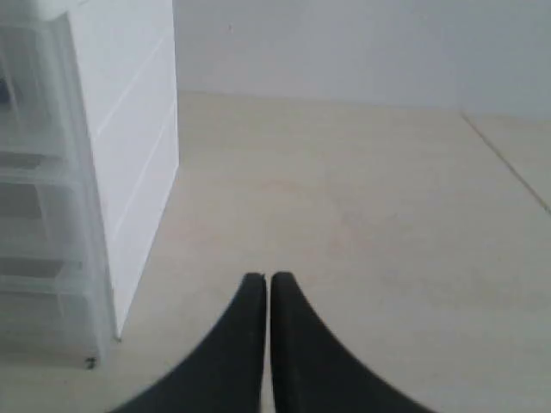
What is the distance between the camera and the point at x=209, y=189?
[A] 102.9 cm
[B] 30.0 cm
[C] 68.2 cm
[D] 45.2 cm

[D]

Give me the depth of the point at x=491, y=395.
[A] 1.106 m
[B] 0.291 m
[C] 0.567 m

[B]

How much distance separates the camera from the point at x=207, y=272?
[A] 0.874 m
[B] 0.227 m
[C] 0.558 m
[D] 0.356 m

[D]

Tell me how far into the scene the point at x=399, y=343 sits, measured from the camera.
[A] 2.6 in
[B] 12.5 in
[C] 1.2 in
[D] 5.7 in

[B]

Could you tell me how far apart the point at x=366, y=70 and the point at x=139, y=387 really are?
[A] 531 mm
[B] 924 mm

[A]

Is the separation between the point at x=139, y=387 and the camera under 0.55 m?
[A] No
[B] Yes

[B]

